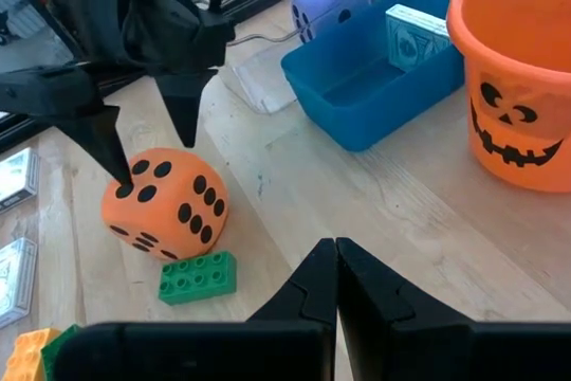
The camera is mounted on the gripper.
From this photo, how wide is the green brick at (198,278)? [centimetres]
Around 3.5 centimetres across.
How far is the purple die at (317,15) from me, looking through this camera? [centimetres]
It's roughly 39.6 centimetres from the lens.
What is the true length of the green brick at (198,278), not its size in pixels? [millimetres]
I'd guess 66 millimetres.
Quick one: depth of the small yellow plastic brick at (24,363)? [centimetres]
Around 28.0 centimetres.
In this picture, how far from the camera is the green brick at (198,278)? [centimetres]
Maybe 28.8 centimetres.
